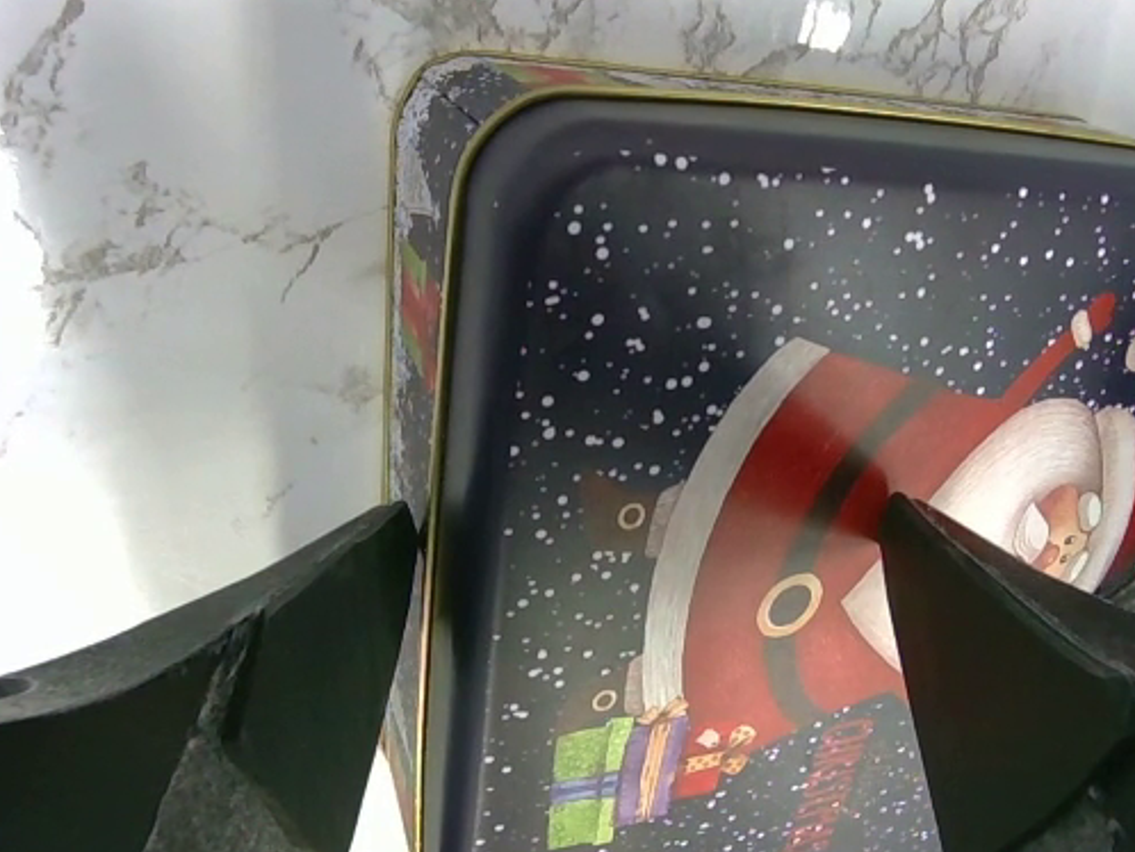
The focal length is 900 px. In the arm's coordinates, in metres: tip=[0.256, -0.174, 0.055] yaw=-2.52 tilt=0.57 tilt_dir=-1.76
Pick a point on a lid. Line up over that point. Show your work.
Lid: pixel (869, 454)
Going straight down, the gripper lands at: (643, 522)
Error right in the picture ≈ 0.033 m
Error up in the picture ≈ 0.013 m
Picture right, in the arm's axes = (cos(yaw), sin(yaw)) = (cos(-2.52), sin(-2.52)) = (-0.813, -0.582)
Picture up, in the arm's axes = (-sin(yaw), cos(yaw)) = (0.582, -0.813)
Move = error right × picture right + error up × picture up = 0.033 × (-0.813, -0.582) + 0.013 × (0.582, -0.813) = (-0.019, -0.030) m
Goal = tip + move = (0.256, -0.174) + (-0.019, -0.030) = (0.237, -0.204) m
Length of the move = √((-0.019)² + (-0.030)²) = 0.036 m
Lined up to begin with (within 0.02 m)? 0.036 ≥ 0.02, so no
